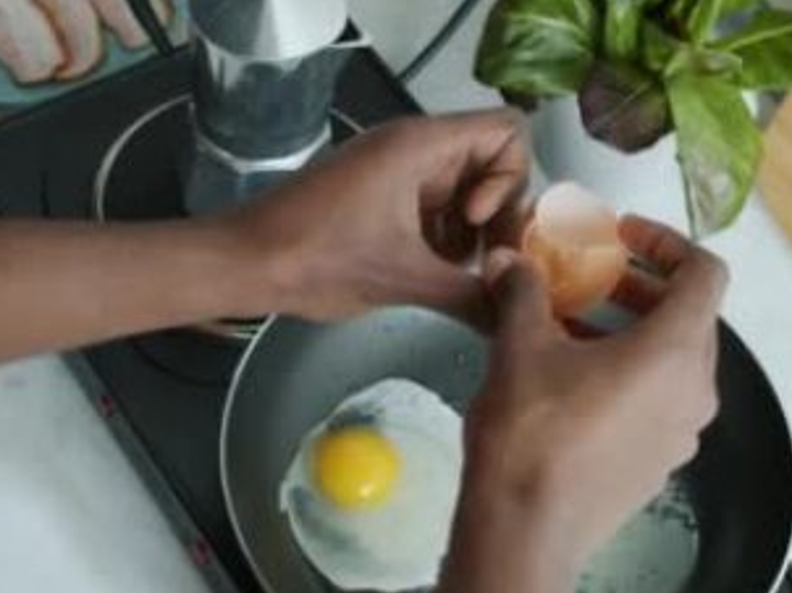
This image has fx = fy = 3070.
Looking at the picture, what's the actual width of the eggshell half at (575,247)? Around 0.04 m, I'd say.
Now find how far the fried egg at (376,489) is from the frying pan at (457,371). That's roughly 0.08 m.
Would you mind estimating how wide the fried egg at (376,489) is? I'd estimate 0.09 m.
